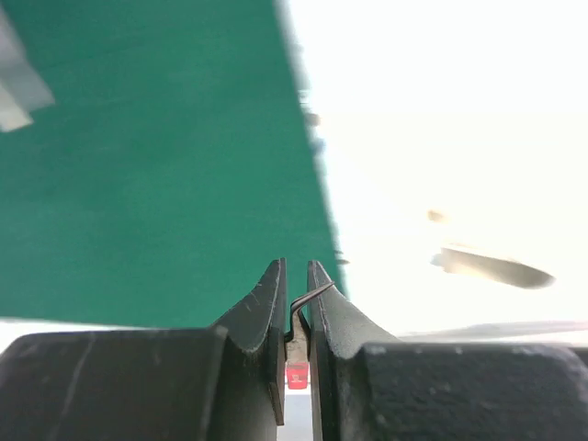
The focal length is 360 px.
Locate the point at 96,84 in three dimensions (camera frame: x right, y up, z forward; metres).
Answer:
(-0.134, 0.092, 0.234)

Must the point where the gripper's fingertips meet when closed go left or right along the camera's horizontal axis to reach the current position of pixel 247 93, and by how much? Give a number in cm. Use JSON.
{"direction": "left", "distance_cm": 3.1}

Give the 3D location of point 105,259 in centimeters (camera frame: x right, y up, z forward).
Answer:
(-19.5, -3.3, 35.7)

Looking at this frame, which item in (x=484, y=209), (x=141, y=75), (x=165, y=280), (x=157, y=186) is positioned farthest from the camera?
(x=165, y=280)

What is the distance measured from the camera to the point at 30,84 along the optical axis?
9.52 inches

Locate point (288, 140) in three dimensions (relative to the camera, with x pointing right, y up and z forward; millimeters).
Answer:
(-9, 56, 236)

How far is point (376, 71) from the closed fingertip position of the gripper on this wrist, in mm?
124

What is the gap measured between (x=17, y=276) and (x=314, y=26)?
42.7 centimetres

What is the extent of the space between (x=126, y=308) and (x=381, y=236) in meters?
0.305

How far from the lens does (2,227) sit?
353 millimetres

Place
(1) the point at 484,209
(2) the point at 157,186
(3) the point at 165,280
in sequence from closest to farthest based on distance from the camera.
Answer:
(1) the point at 484,209 → (2) the point at 157,186 → (3) the point at 165,280

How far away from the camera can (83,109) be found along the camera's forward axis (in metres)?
0.248

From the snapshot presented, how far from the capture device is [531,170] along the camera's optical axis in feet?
0.716

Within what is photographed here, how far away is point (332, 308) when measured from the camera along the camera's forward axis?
0.095m

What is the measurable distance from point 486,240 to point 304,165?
14.3 centimetres

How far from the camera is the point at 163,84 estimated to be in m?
0.226

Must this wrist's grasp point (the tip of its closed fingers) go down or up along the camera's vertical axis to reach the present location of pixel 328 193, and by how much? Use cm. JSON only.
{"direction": "up", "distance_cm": 4.1}

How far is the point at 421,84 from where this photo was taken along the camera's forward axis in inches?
7.92

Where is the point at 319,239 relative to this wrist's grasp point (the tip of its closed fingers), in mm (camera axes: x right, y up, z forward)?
(16, 7, 140)

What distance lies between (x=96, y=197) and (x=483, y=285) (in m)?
0.330

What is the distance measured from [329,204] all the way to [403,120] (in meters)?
0.081

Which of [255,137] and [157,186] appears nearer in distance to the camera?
[255,137]

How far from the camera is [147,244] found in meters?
0.331

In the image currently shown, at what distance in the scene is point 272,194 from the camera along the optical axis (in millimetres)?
268

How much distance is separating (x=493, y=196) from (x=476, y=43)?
0.098 meters

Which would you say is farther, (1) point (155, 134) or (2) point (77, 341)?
(1) point (155, 134)

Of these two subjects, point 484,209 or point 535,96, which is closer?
point 535,96
